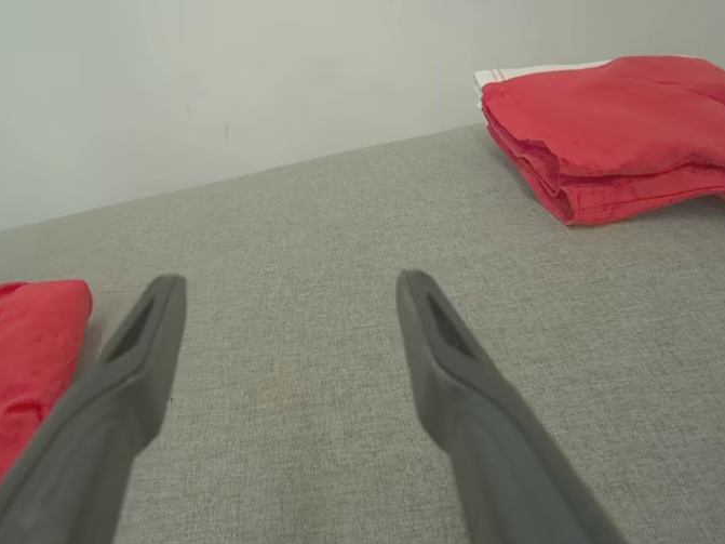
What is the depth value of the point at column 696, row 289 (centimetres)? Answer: 24.2 cm.
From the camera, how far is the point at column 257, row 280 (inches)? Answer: 11.5 in.
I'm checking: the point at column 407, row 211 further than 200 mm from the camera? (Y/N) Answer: Y.
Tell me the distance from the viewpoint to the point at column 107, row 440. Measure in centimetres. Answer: 7.1 cm.
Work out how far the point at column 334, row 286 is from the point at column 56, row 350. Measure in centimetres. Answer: 13.8 cm.
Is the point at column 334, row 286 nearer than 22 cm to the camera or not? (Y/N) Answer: N.
